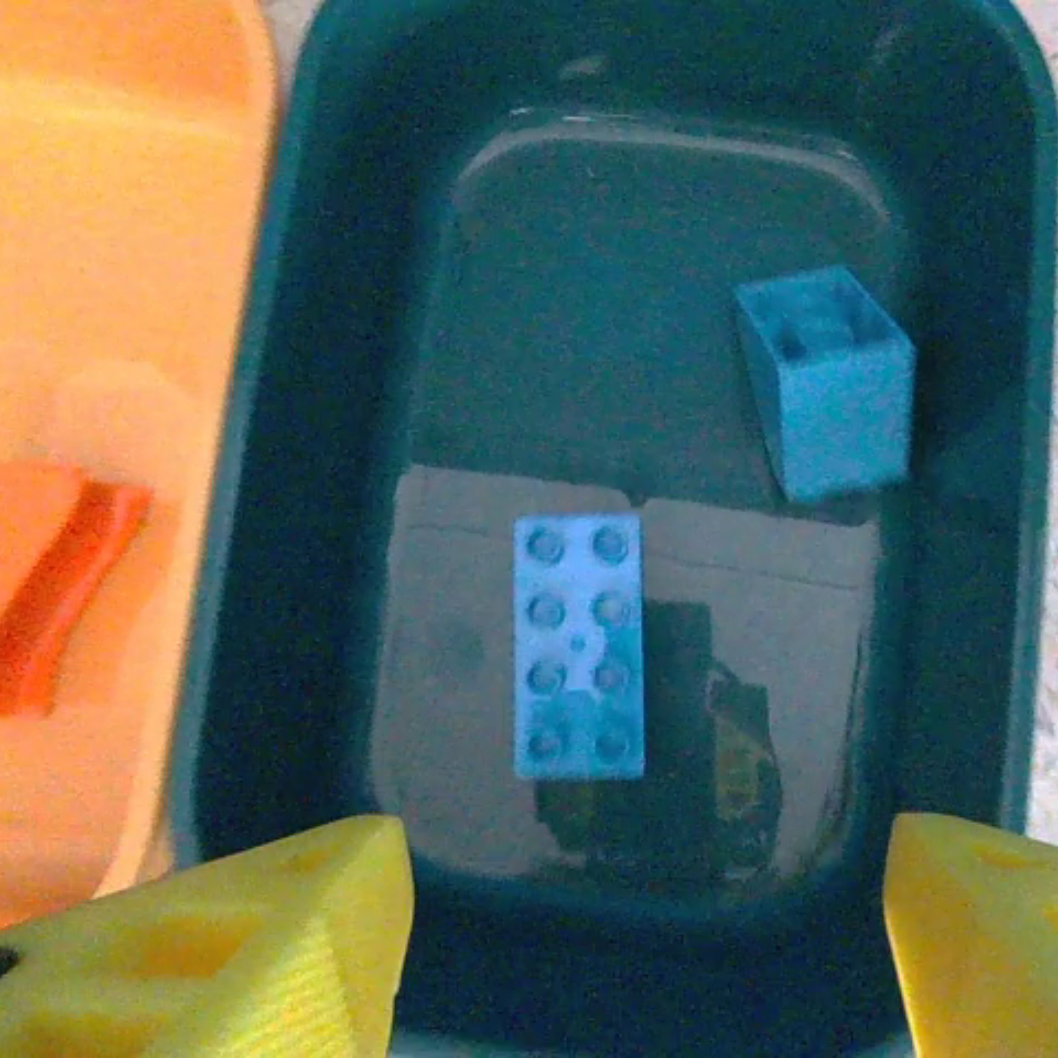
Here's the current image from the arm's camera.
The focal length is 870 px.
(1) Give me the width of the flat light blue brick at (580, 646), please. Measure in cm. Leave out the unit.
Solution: 3.1
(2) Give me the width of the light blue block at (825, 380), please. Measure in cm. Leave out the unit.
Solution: 4.0
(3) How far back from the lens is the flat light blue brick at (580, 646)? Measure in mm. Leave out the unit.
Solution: 210
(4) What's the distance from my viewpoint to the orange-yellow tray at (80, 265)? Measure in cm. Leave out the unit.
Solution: 24.5
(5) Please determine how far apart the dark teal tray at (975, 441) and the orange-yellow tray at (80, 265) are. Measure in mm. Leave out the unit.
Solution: 247
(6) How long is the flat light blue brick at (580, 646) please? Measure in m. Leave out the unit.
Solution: 0.063
